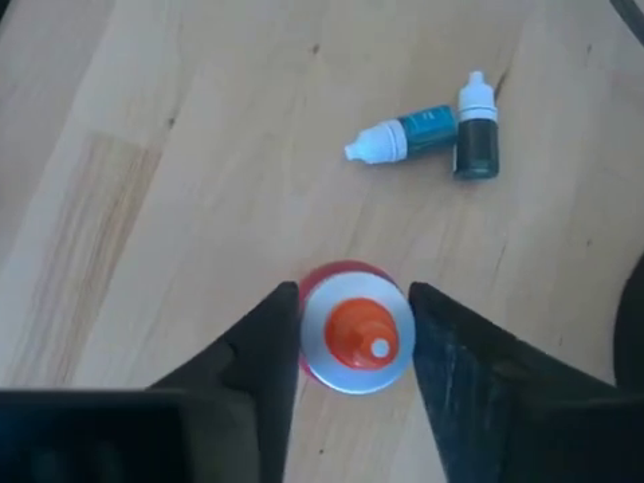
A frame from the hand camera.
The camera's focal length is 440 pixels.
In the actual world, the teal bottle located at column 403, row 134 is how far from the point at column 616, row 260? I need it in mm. 116 millimeters
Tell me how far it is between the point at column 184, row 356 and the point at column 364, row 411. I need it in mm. 80 millimeters
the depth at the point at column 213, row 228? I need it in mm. 192 millimeters
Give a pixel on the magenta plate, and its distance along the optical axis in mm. I don't see any magenta plate in this image.
